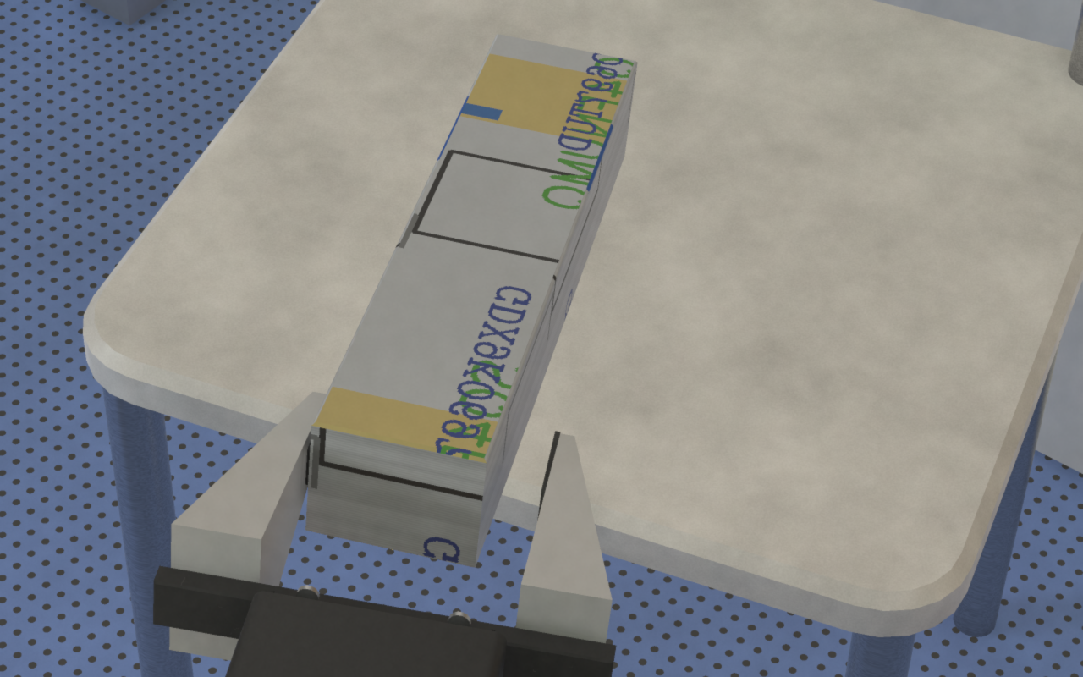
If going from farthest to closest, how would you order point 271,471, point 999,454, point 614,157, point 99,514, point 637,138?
point 99,514 > point 637,138 > point 999,454 > point 614,157 > point 271,471

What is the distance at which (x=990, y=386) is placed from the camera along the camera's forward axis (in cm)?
123.0

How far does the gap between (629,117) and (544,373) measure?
0.112 meters

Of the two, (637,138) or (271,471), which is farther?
(637,138)

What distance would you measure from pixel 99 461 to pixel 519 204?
1158mm

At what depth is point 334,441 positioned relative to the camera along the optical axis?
2.017 ft

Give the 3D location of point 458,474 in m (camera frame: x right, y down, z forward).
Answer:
(-0.020, 0.032, 0.612)

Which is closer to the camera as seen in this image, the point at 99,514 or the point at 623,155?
the point at 623,155

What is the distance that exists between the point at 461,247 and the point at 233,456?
3.798ft

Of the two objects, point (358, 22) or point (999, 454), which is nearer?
point (999, 454)

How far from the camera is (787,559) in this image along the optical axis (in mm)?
1151

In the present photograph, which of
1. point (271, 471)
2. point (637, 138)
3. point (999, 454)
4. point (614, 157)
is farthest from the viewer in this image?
point (637, 138)

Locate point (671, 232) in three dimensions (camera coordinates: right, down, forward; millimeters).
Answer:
(65, -53, 1302)

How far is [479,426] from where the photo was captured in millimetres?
618

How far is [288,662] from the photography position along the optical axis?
554 millimetres

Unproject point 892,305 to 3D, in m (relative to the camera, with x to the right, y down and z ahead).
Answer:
(0.170, -0.016, 1.268)

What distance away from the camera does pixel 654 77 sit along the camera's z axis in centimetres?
138.9

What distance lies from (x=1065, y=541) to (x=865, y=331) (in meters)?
0.575

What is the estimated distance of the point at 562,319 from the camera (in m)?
0.704

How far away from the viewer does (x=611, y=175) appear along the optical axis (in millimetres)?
754

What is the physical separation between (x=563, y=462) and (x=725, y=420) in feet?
1.942

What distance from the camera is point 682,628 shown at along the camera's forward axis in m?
1.713
